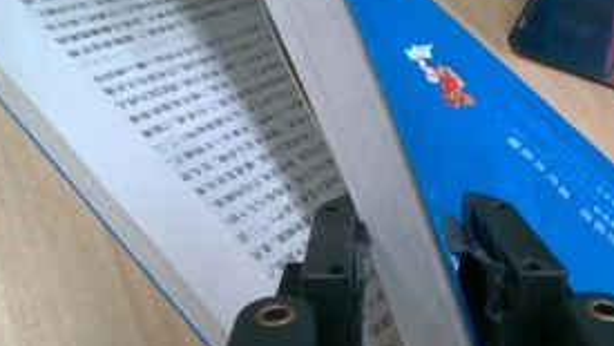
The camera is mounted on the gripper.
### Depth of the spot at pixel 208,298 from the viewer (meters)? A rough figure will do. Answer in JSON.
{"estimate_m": 0.15}

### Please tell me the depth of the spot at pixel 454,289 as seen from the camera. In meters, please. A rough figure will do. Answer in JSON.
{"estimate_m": 0.09}

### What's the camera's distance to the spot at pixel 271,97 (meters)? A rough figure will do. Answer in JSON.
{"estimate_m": 0.20}

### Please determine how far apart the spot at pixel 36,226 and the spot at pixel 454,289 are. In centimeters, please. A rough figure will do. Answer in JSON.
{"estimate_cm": 12}

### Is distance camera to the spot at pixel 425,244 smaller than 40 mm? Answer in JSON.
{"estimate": false}

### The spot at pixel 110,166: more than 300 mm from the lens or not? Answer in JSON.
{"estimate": false}

